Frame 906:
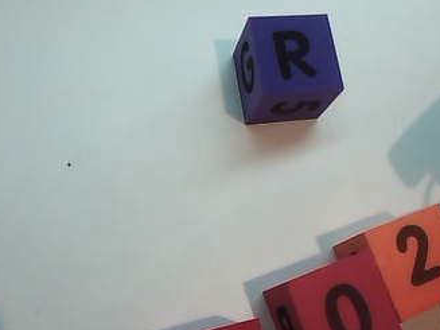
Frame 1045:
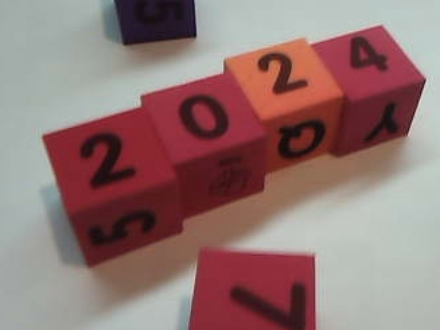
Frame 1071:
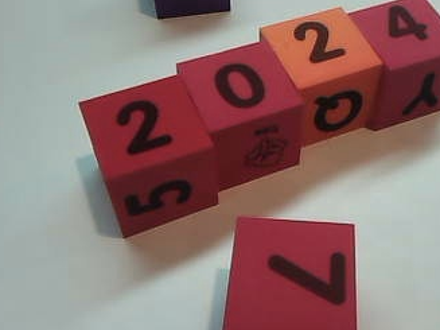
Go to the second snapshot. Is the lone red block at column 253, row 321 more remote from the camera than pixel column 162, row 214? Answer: No
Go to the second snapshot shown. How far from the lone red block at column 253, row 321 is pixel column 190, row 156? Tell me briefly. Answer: Approximately 87 mm.
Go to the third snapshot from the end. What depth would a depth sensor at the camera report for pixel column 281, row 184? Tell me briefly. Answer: I'd estimate 380 mm.
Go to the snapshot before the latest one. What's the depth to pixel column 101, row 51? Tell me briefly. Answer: It's about 416 mm away.
